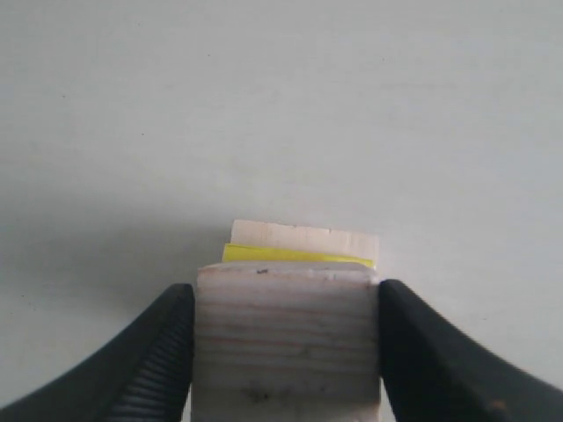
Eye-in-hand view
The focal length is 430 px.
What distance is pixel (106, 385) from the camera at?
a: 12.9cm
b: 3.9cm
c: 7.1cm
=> c
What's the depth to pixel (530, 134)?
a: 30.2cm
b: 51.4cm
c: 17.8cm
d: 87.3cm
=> a
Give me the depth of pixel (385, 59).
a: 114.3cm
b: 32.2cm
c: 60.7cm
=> b
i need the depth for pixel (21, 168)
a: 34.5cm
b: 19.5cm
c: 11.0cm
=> a
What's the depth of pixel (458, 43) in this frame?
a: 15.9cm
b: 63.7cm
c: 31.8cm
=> c
